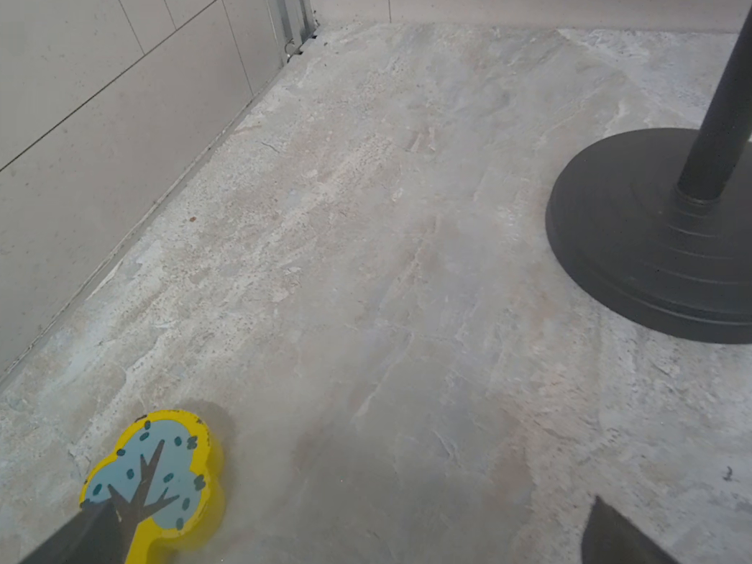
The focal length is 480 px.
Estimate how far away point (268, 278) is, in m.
0.24
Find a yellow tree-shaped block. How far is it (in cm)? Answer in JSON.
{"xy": [161, 470], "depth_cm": 17.3}
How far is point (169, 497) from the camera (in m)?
0.17
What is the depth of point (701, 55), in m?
0.29
